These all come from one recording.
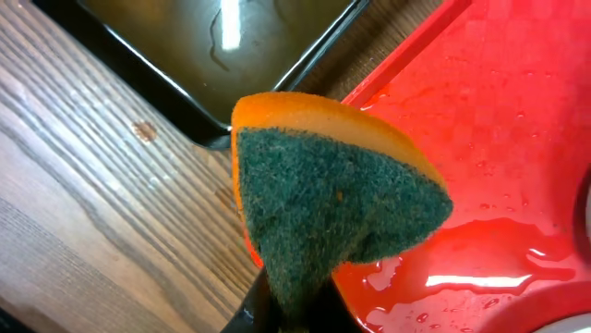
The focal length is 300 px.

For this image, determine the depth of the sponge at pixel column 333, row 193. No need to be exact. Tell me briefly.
I'd estimate 69 mm.
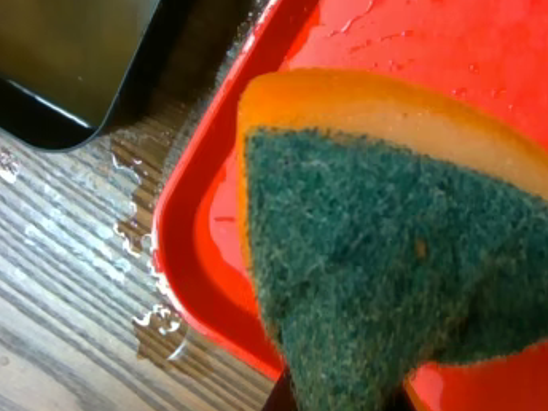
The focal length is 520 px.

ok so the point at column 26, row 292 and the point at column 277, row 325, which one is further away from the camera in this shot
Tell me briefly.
The point at column 26, row 292 is more distant.
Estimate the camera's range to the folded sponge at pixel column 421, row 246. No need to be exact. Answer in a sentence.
The folded sponge at pixel column 421, row 246 sits about 67 mm away.
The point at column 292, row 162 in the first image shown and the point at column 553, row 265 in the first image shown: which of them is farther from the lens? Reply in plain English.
The point at column 553, row 265 in the first image shown.
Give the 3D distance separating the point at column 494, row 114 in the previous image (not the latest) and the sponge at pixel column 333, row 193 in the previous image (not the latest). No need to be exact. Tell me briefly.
My estimate is 175 mm.
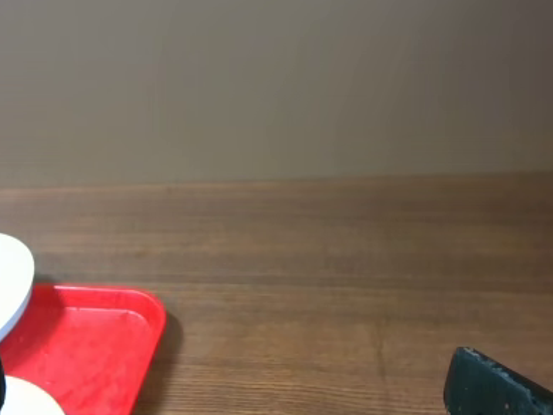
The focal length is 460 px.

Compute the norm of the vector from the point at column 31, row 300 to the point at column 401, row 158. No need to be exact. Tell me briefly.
It's about 450 mm.
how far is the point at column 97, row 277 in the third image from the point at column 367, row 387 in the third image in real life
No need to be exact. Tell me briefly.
About 262 mm.
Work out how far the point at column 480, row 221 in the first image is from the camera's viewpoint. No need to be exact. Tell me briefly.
Close to 207 mm.
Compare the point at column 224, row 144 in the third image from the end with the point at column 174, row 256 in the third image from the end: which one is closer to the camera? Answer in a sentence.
The nearer one is the point at column 224, row 144 in the third image from the end.
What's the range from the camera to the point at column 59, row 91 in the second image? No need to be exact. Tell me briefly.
Somewhere near 244 mm.
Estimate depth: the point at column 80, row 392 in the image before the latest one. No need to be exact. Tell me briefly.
I'd say 274 mm.
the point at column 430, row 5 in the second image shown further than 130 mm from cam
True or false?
True.
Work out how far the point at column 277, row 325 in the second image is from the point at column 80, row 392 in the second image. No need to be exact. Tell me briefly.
Roughly 237 mm in a straight line.
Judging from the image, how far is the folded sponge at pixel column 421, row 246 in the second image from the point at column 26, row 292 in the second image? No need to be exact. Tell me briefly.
Around 250 mm, point to point.
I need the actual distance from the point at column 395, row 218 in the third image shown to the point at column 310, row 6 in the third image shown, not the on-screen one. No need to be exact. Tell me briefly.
roughly 251 mm
